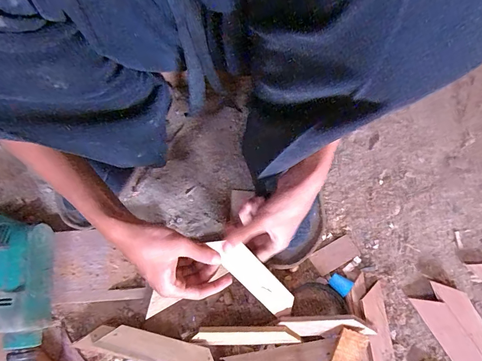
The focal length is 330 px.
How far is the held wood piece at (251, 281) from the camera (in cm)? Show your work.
Opposite edges: (218, 241), (289, 313)
Real size ≈ 12.6 cm
Size in the image = √((289 - 218)² + (313 - 241)²) = 101 px
Depth = focal length · real size / size in the image = 330 · 12.6 / 101 = 41.2 cm
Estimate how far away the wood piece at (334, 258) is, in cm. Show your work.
Opposite edges: (314, 267), (355, 244)
Real size ≈ 6.9 cm
Size in the image = √((355 - 314)² + (267 - 244)²) = 47 px
Depth = focal length · real size / size in the image = 330 · 6.9 / 47 = 48.4 cm
